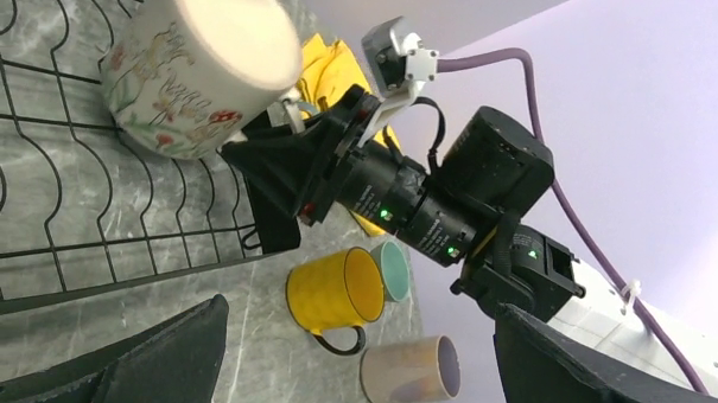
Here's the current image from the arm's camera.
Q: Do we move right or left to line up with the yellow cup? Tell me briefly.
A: Hmm, left.
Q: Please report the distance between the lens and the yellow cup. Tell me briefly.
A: 501 mm from the camera.
